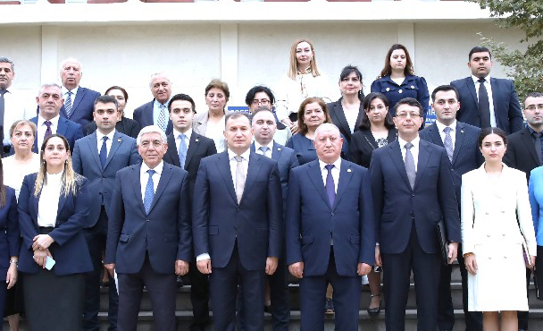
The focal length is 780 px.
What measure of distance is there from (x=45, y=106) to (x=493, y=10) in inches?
512

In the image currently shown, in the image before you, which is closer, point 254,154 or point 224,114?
point 254,154

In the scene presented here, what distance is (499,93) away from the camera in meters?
8.01

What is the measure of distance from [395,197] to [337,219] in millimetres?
542

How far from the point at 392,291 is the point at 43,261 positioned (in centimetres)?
285

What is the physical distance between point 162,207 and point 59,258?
3.10ft

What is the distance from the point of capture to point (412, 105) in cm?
653

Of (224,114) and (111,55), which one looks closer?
(224,114)

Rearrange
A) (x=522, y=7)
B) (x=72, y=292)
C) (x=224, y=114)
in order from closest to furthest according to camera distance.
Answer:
(x=72, y=292) < (x=224, y=114) < (x=522, y=7)

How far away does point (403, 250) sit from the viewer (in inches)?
251

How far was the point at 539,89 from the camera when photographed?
16140mm

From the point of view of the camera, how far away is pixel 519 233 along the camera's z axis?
21.1 feet

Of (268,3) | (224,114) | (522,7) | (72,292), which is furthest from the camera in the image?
(268,3)

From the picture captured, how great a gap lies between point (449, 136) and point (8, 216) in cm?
395

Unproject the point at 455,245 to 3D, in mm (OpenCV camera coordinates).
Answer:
(1510, 655, 6444)

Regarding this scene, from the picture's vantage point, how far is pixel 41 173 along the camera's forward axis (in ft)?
21.0

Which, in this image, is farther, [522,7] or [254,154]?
[522,7]

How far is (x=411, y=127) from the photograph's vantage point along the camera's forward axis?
6510mm

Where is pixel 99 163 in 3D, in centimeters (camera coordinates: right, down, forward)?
(-155, -2, 696)

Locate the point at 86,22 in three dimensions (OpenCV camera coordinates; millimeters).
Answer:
(-5665, -4354, 23500)

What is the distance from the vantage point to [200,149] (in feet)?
23.7

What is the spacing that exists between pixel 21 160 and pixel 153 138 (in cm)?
134

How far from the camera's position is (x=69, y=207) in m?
6.33
